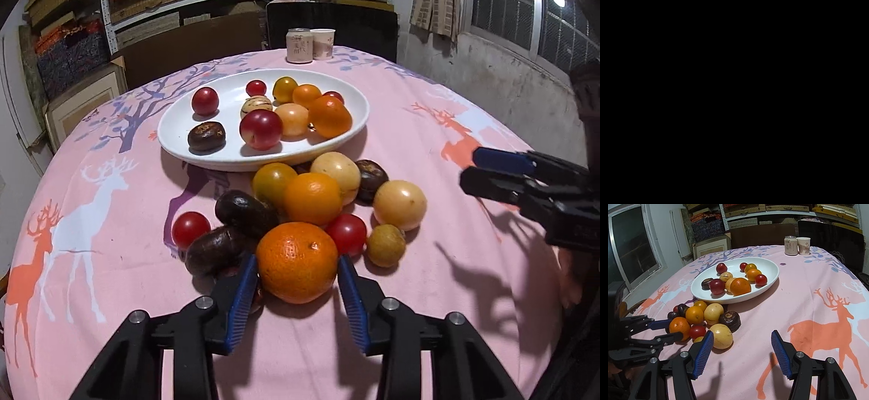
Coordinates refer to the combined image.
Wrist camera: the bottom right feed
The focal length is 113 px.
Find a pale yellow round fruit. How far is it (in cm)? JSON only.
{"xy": [722, 336], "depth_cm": 15.8}
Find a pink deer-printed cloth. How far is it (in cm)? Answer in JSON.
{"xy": [806, 307], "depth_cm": 19.7}
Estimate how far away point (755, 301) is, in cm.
24.7
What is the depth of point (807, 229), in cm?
89.9
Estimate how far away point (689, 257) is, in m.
1.525
